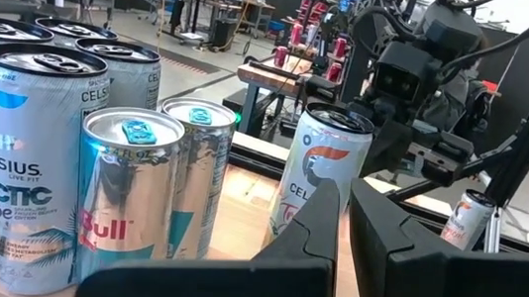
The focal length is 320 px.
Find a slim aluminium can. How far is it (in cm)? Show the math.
Location: (465, 226)
Opposite edges: (454, 211), (484, 228)
Size in pixels = sqrt((484 - 454)^2 + (228 - 211)^2) = 34 px
Real size ≈ 5.8 cm
Distance from the camera = focal length * real size / size in pixels = 320 * 5.8 / 34 = 54.6 cm
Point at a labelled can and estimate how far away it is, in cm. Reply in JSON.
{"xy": [49, 79], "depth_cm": 16.4}
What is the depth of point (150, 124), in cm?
19.3
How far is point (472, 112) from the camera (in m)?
2.241
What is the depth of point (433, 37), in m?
0.321
